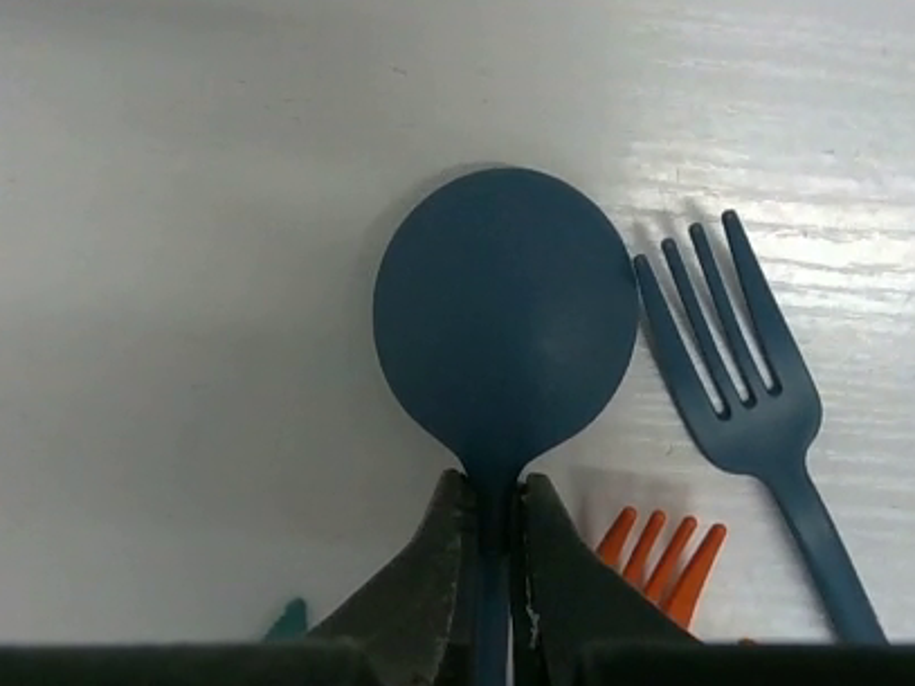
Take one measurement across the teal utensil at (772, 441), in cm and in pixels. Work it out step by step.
Physical span: about 1.9 cm
Edge pixels: (719, 466), (819, 420)
Apparent span = sqrt((819 - 719)^2 + (466 - 420)^2) = 110 px
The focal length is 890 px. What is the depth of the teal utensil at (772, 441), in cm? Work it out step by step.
Depth = focal length * physical span / apparent span = 890 * 1.9 / 110 = 15.4 cm
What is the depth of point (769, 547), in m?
0.159
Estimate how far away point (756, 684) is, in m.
0.033
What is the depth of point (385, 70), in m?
0.144
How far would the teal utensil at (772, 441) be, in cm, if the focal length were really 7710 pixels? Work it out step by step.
Depth = focal length * physical span / apparent span = 7710 * 1.9 / 110 = 133.2 cm
